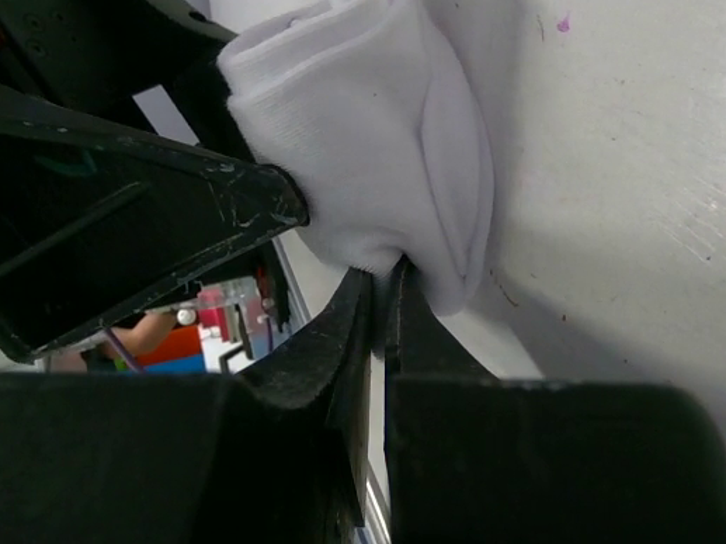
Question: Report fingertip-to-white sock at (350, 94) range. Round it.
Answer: 5 centimeters, roughly.

